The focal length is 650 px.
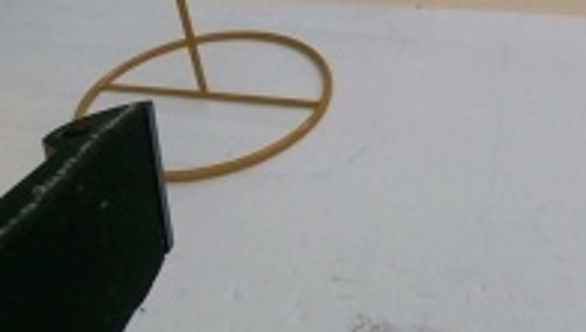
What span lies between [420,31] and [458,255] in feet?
0.696

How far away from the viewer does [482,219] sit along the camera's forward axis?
12.14 inches

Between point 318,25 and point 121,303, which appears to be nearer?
point 121,303

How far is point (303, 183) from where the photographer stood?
1.145 ft

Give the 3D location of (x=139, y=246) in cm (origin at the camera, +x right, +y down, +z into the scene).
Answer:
(-1.9, 1.0, 8.9)

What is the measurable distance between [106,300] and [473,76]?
1.168ft

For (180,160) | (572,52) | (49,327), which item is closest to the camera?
(49,327)

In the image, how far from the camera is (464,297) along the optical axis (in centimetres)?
27.7

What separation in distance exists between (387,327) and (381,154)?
0.112 m

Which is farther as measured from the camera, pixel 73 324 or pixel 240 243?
pixel 240 243

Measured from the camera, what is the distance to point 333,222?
324 millimetres

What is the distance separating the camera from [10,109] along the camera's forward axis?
0.445m

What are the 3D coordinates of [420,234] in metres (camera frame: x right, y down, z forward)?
(0.061, 0.032, 0.307)

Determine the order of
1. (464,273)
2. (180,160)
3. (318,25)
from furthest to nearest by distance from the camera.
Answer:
1. (318,25)
2. (180,160)
3. (464,273)

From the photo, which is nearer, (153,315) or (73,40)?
(153,315)

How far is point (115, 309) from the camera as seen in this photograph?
0.083 m

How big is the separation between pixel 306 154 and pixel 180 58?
5.90 inches

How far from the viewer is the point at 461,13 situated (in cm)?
46.4

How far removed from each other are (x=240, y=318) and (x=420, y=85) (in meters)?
0.190

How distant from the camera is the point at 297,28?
0.483 m

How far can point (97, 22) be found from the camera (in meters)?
0.533

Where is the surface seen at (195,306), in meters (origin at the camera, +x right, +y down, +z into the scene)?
(-0.039, 0.059, 0.298)

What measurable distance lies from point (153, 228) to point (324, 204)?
24.3 centimetres
